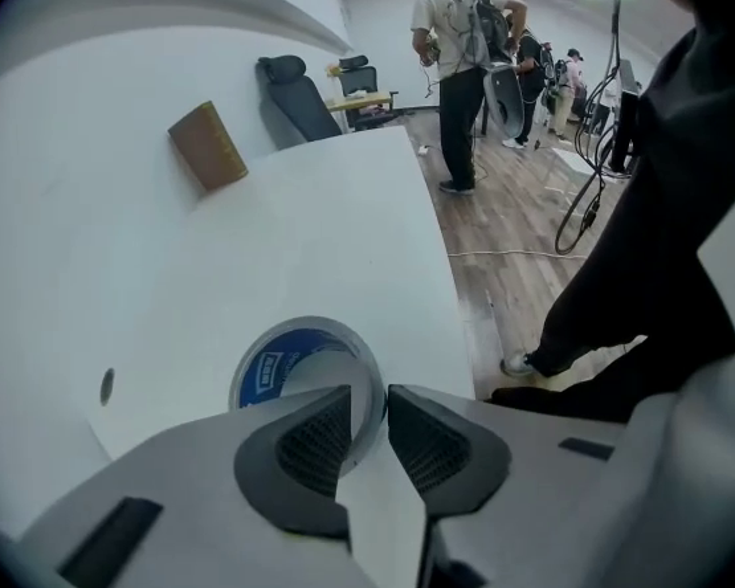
Point (239, 237) is how far from the camera? [cm] Tell me briefly.
That's 28.9 cm.

quick q: point (495, 326) under 170 cm from the cam?
Yes

Camera-to-point (452, 383) range? [cm] Tell me briefly.
Close to 14.0 cm.

